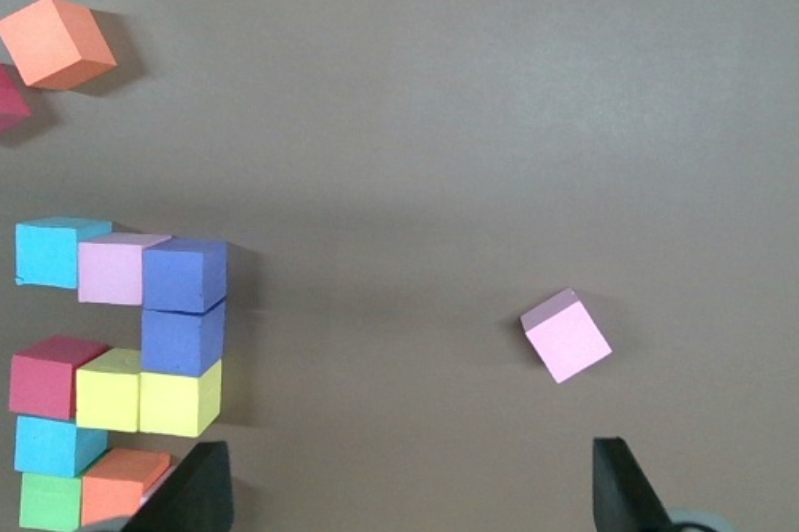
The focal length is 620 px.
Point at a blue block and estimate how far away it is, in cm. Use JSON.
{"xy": [53, 446], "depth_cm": 60.7}
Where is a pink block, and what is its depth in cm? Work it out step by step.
Location: (562, 330)
Edge pixels: (544, 303), (585, 368)
Size in the image = √((585 − 544)² + (368 − 303)²) = 77 px
Physical size ≈ 7.2 cm
Depth = focal length × physical size / size in the image = 620 × 7.2 / 77 = 58.0 cm
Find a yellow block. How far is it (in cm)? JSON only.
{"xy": [175, 403], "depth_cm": 59.7}
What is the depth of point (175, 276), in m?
0.58
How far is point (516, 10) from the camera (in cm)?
59.8
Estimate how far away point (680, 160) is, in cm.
61.1
